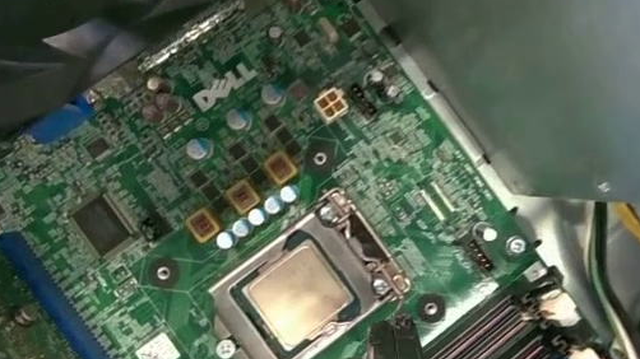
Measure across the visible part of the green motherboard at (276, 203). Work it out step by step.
Physical span: about 16.1 cm
Edge pixels: (92, 330), (426, 101)
Span in pixels = sqrt((426 - 92)^2 + (330 - 101)^2) = 405 px
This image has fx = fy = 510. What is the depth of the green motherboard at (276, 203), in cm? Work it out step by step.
Distance from the camera = focal length * physical span / span in pixels = 510 * 16.1 / 405 = 20.3 cm
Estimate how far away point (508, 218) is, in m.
0.212
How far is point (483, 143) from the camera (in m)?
0.213
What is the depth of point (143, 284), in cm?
19.7
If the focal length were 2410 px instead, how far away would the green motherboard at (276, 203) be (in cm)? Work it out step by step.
Distance from the camera = focal length * physical span / span in pixels = 2410 * 16.1 / 405 = 95.8 cm
